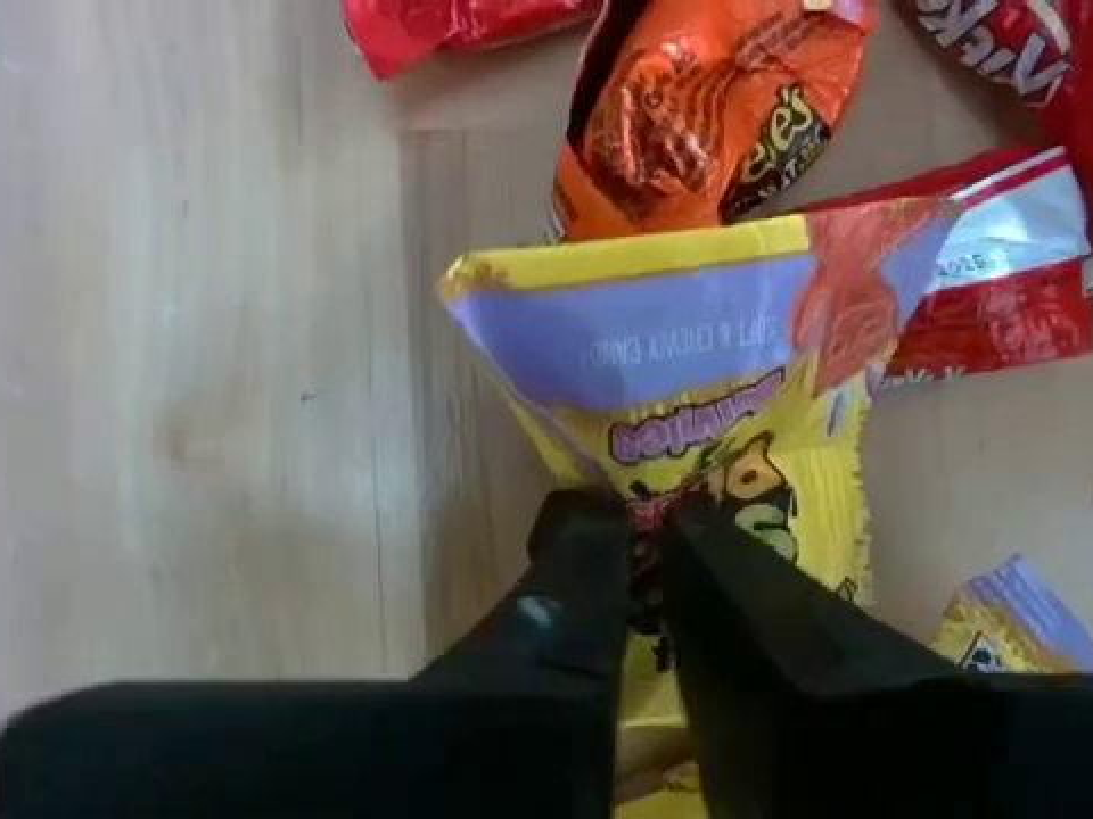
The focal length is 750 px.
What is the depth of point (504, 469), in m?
0.113
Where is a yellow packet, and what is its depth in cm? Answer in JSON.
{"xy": [688, 349], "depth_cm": 8.4}
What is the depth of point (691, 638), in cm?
8.7
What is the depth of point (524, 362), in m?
0.085
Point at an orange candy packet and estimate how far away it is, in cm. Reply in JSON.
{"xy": [718, 78], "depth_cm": 9.7}
